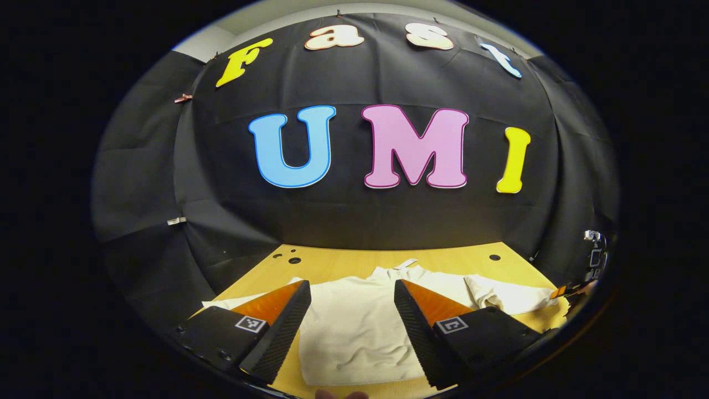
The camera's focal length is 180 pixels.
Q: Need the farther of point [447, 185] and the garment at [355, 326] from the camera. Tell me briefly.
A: Point [447, 185], it's more distant.
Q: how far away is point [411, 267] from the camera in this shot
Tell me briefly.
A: Maybe 23.5 in.
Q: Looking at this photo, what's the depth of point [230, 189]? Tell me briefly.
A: That's 26.1 in.
